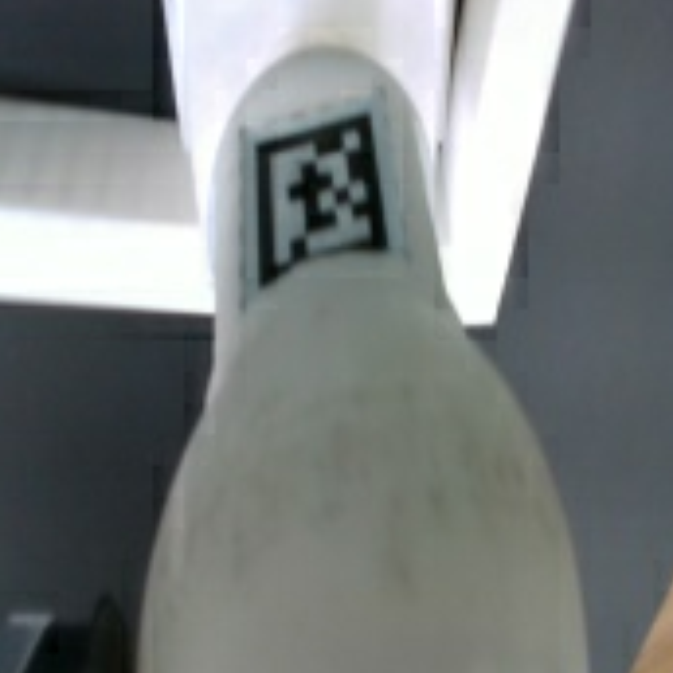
Where in the image do you see a square tag, and how far from the camera (in centimeters)? If something is missing from the image, reply "none".
<314, 205>, 11.1 centimetres

Say the depth of pixel <25, 279>.
19.0 centimetres

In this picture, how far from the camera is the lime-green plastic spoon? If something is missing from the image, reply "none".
none

Depth reading at pixel <29, 667>?
7.5 centimetres

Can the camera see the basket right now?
No

